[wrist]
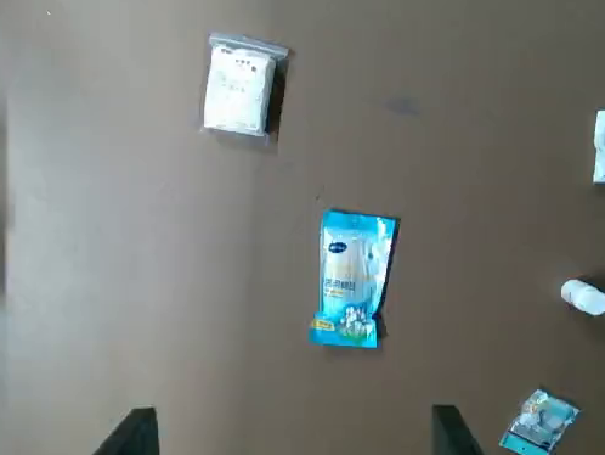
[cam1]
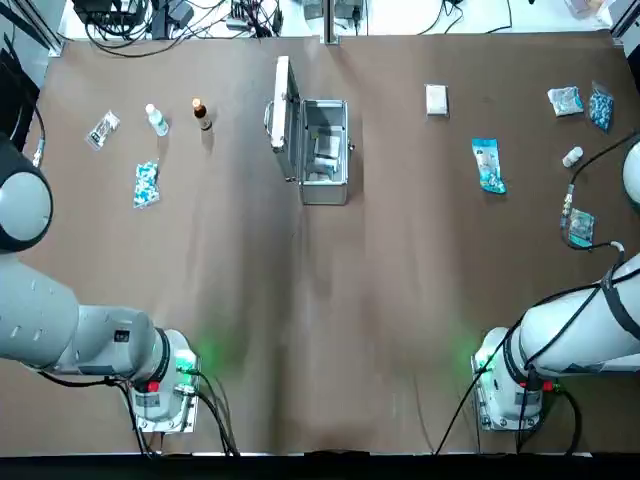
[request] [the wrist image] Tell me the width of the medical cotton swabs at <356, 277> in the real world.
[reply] 88 mm
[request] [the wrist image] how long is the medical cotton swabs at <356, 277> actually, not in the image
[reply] 175 mm
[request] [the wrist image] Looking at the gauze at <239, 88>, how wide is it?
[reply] 90 mm
